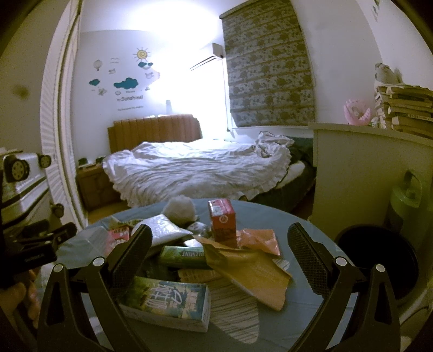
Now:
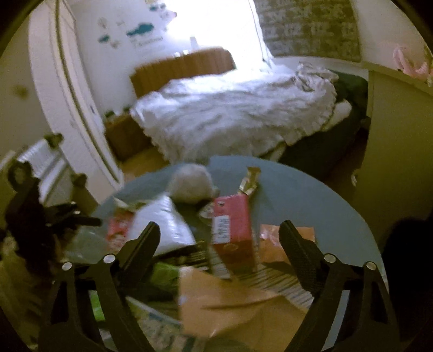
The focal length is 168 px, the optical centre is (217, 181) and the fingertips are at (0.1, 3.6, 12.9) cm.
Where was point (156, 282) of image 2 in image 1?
[166, 257]
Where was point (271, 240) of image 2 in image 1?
[245, 233]
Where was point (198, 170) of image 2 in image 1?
[187, 199]
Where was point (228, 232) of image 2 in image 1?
[221, 211]
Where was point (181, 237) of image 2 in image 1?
[181, 230]
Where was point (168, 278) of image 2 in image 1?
[177, 253]
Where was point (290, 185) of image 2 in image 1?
[254, 211]
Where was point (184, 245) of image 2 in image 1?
[186, 234]
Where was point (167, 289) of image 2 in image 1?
[176, 263]
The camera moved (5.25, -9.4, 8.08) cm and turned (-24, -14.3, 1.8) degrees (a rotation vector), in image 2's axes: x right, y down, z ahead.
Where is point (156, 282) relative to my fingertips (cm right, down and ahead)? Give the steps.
In image 1: (166, 257)
Lens distortion: too large to triangulate
Estimated depth ≈ 14.6 cm
Right of the camera ≈ -6.5 cm
Down from the camera ≈ 10.7 cm
From the fingertips = (right, down, depth) - fingertips = (-6.5, 10.7, 14.6) - (0.1, 3.6, 12.9) = (-6.6, 7.1, 1.7) cm
Is that point where the fingertips would close? no
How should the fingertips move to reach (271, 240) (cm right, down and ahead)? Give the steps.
In image 1: (245, 233)
Lens distortion: small
With the camera's turn undone = (245, 233) rotated by (24, 14.3, -1.8) degrees = (290, 160)
Shift in y = 160 - 240 = -80 px
Pixels from centre = 160 - 181 = -21 px
Depth = (focal length × move down - pixels from centre × move ahead) / shift = (168 × (-9.4) - (-21) × 8.08) / (-80) = (-1579.2 - (-169.68)) / (-80) = -1409.52 / (-80) = 17.6 cm
Right of the camera ≈ 6.1 cm
Down from the camera ≈ 6.8 cm
From the fingertips = (right, down, depth) - fingertips = (6.1, 6.8, 17.6) - (0.1, 3.6, 12.9) = (6.0, 3.2, 4.7) cm
Is that point where the fingertips would close? no
